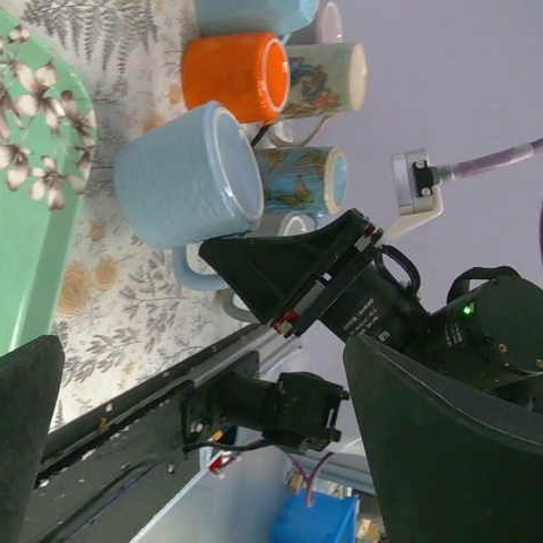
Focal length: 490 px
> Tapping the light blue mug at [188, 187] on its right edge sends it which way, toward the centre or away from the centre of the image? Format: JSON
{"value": "away from the centre"}
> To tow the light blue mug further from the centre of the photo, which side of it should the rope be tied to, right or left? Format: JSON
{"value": "left"}
